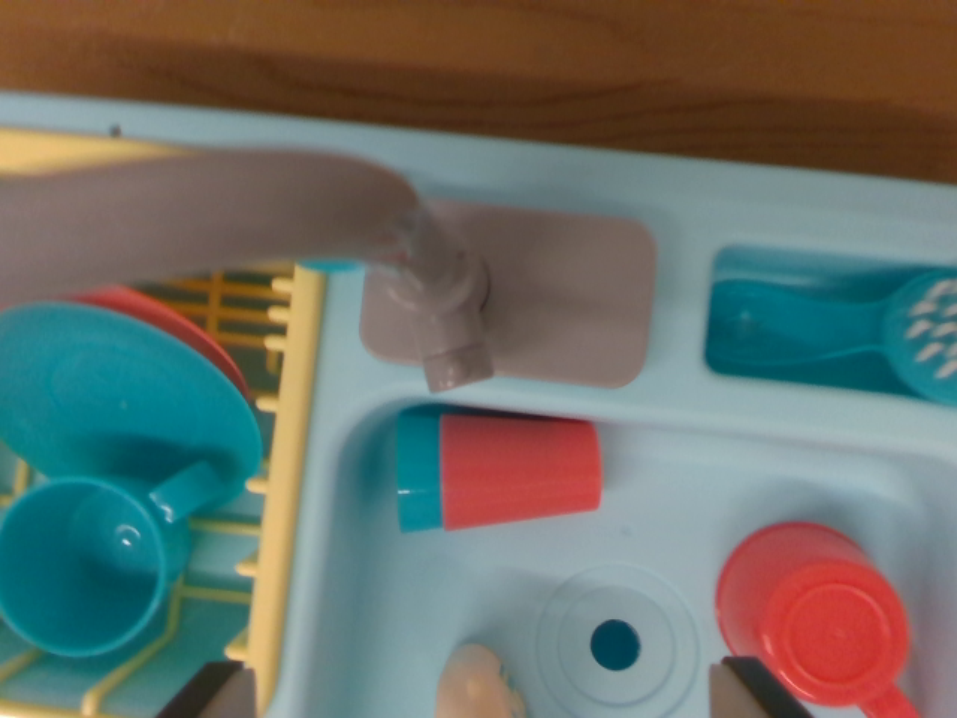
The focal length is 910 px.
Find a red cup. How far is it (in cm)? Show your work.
Pixel: (802, 602)
Opposite edges: (718, 620), (906, 620)
Apparent size = 906 - 718 = 188 px
Real size ≈ 6.1 cm
Distance from the camera = focal length × real size / apparent size = 910 × 6.1 / 188 = 29.5 cm
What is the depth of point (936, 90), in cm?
37.5
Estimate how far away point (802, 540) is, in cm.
31.2
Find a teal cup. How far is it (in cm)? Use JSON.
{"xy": [94, 549], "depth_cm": 33.7}
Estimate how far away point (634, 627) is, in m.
0.336
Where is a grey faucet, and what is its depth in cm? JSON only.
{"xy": [81, 231], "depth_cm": 11.6}
